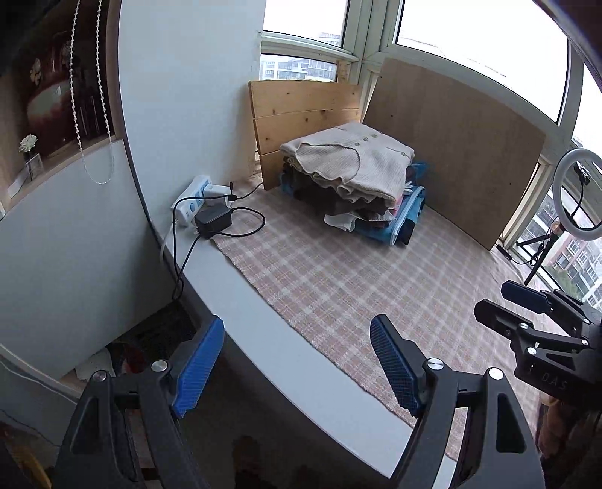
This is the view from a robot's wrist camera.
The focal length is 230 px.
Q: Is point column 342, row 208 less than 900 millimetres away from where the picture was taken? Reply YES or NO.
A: YES
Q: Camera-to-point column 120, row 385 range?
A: The camera is 52 millimetres from point column 120, row 385.
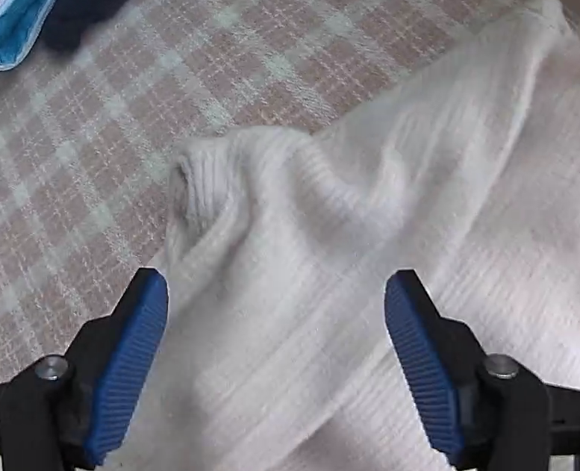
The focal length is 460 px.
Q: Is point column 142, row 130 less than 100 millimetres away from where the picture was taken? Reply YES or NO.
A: NO
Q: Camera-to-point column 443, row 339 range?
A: The camera is 95 millimetres from point column 443, row 339.
